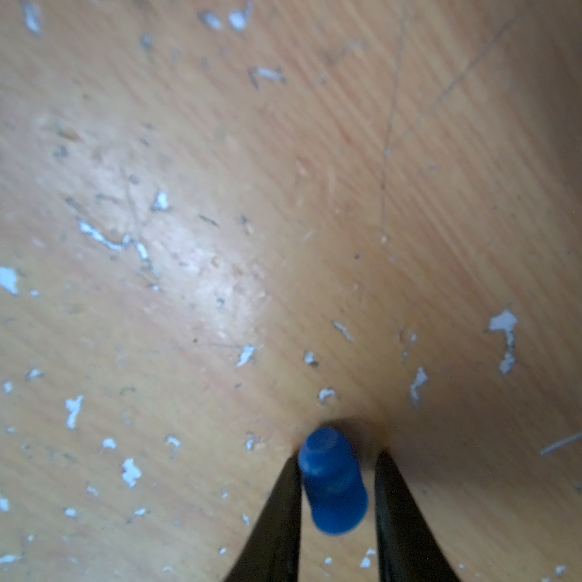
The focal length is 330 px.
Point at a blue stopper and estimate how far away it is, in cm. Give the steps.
Pixel: (334, 488)
Edges: (304, 488), (360, 473)
Size in the image = √((360 − 304)² + (488 − 473)²) = 58 px
Real size ≈ 1.5 cm
Distance from the camera = focal length × real size / size in the image = 330 × 1.5 / 58 = 8.5 cm
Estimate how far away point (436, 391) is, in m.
0.082
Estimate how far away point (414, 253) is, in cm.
6.8
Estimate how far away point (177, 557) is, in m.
0.114
